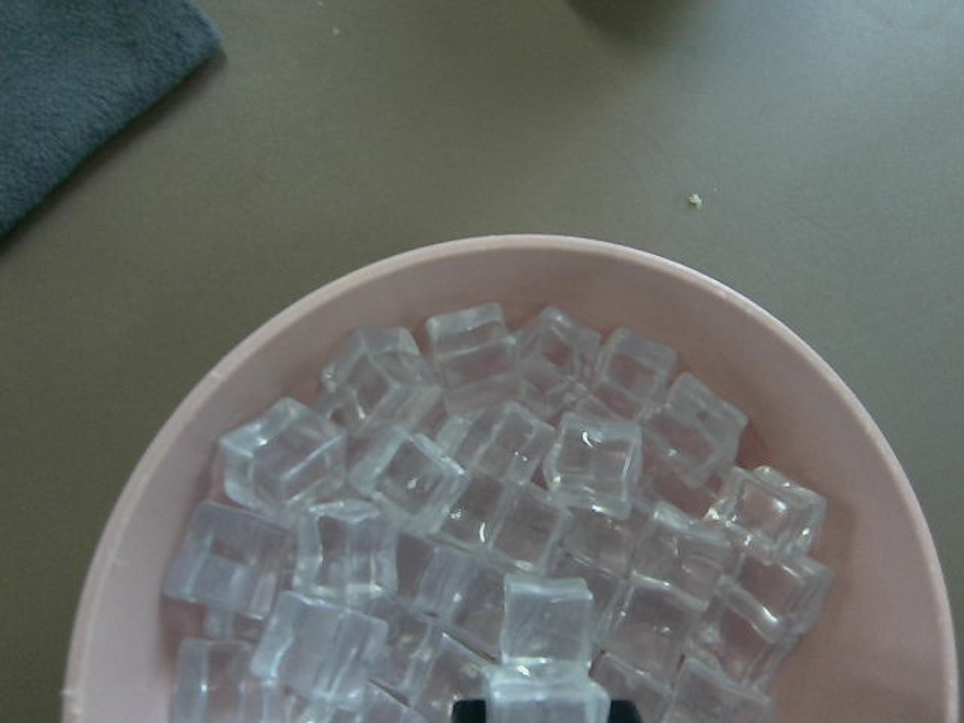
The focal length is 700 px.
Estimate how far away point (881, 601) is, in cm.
18.4
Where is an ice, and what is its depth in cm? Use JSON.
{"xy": [229, 565], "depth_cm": 17.3}
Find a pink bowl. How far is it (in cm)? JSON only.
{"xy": [875, 661], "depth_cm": 18.4}
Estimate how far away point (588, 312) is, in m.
0.20
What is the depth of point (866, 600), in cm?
18.9
